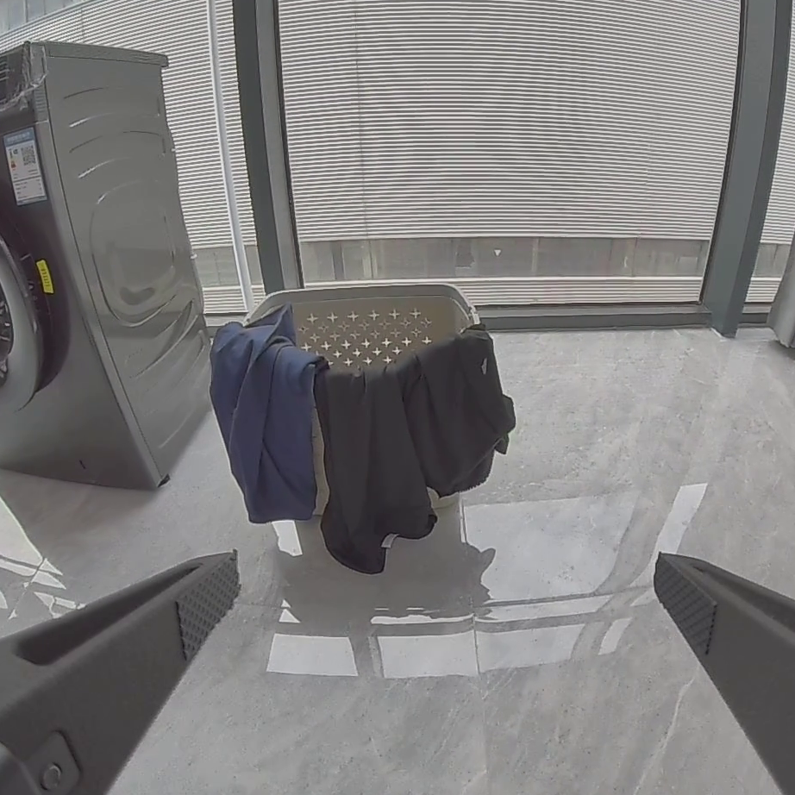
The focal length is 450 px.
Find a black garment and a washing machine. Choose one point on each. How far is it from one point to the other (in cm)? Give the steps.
Black garment: at (413, 428), depth ≈ 63.8 cm
Washing machine: at (28, 363), depth ≈ 59.2 cm
Gap across the image ≈ 65.5 cm
Depth gap = 63.8 − 59.2 = 4.6 cm
Straight-line distance = √(gap across the image² + depth gap²) = √(65.5² + 4.6²) = 65.7 cm
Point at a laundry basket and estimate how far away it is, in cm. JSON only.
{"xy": [361, 327], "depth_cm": 86.6}
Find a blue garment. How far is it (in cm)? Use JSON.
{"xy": [258, 368], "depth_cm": 57.9}
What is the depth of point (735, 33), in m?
1.11
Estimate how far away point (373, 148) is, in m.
1.27
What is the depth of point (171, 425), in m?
0.86
